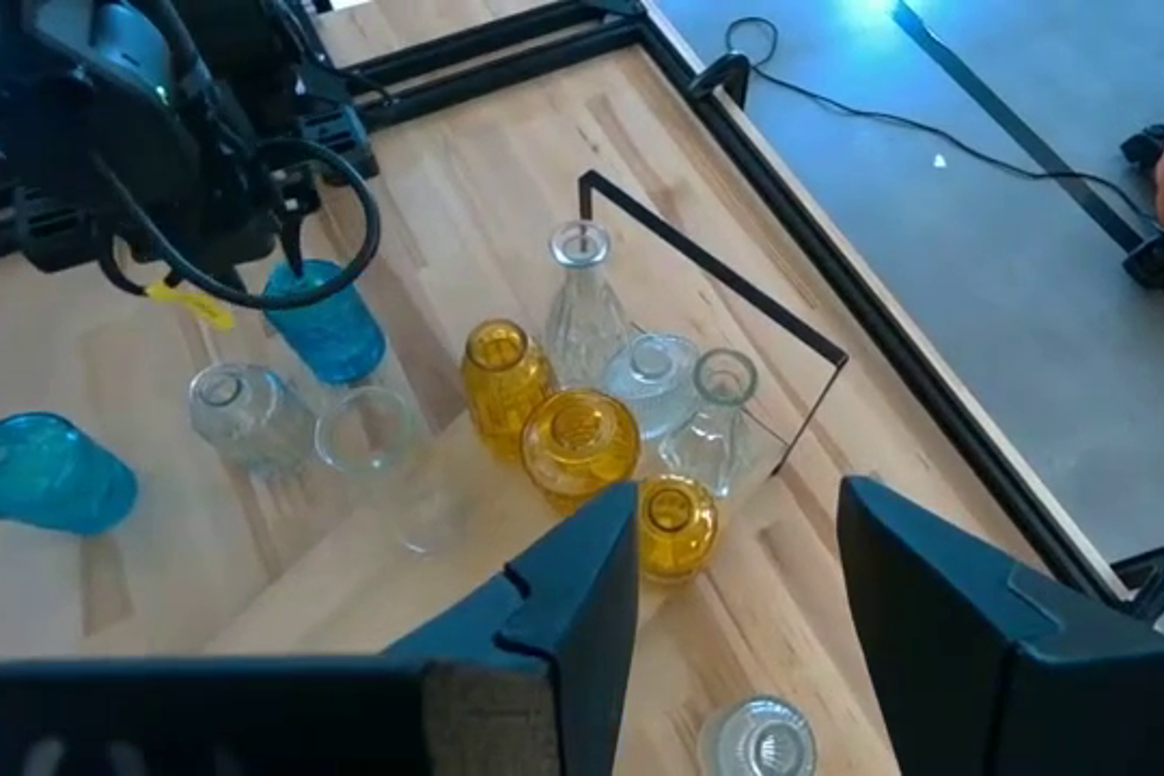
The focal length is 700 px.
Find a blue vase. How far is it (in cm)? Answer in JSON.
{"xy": [50, 481], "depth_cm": 43.7}
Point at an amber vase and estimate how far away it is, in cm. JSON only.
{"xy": [505, 367], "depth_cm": 41.2}
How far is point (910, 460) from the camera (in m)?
0.567
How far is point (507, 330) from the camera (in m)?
0.418
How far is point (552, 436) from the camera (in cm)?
40.5
